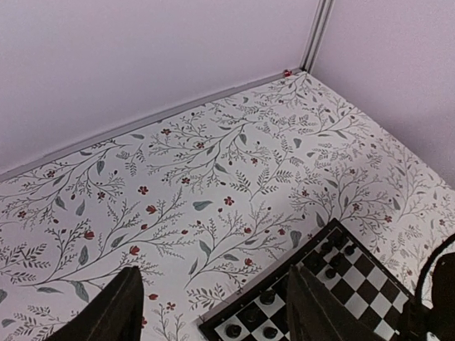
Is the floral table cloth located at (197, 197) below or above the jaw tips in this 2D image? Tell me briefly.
In the 2D image, the floral table cloth located at (197, 197) is above the jaw tips.
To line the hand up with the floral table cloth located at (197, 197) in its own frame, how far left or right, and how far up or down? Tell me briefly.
Shift 2.9 cm left and 19.6 cm down.
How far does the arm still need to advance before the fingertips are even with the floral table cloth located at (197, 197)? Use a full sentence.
Measured along the approach axis, the fingertips are short of the floral table cloth by 30.5 cm.
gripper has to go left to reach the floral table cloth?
Yes.
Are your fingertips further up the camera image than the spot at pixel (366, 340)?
Yes.
